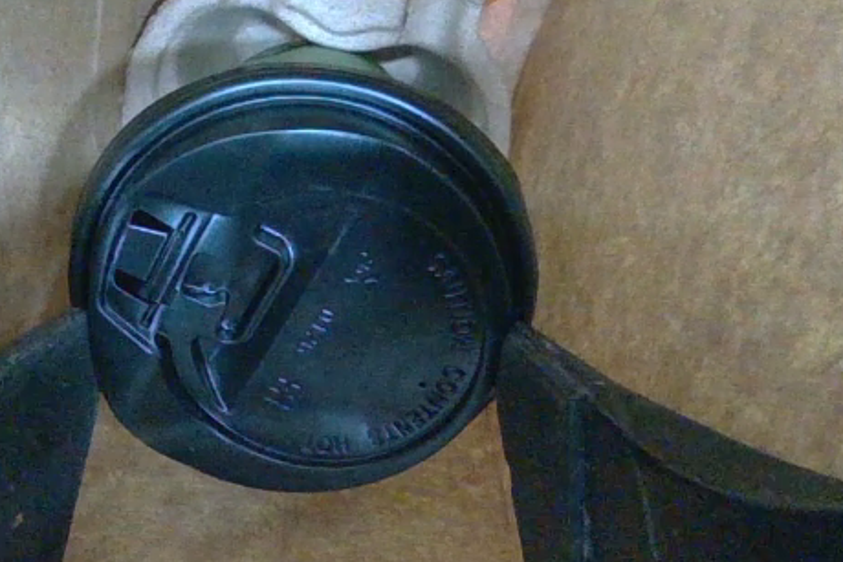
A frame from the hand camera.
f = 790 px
(1) Tell me if the round black plastic lid at (305, 249) would slide into a 2 in opening without touching the sides.
Solution: no
